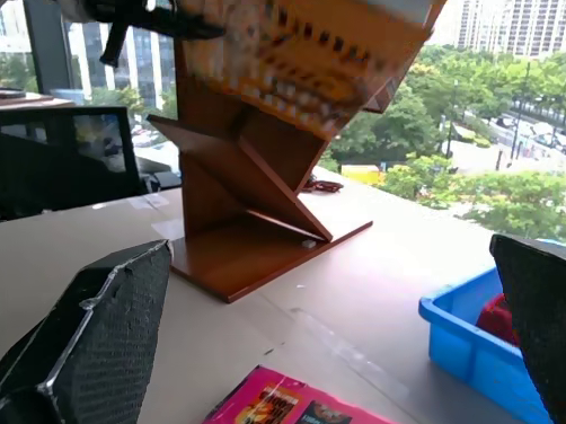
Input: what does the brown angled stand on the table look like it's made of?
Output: Reddish-brown wood
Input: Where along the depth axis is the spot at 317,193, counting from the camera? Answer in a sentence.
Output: The spot at 317,193 sits about 83.6 centimeters away.
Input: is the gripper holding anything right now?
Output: No, the black fingers are apart with nothing between them.
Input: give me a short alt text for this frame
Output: A gripper's view of a pale table by a window, with a brown angular stand, a blue bin and a bright pink item.
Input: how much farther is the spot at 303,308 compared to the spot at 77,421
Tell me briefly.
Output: About 42.1 centimeters further away.
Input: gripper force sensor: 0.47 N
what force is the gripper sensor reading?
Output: The gripper force sensor reads 0.47 N.
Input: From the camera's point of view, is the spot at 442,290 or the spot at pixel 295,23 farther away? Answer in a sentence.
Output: It's the spot at 442,290.
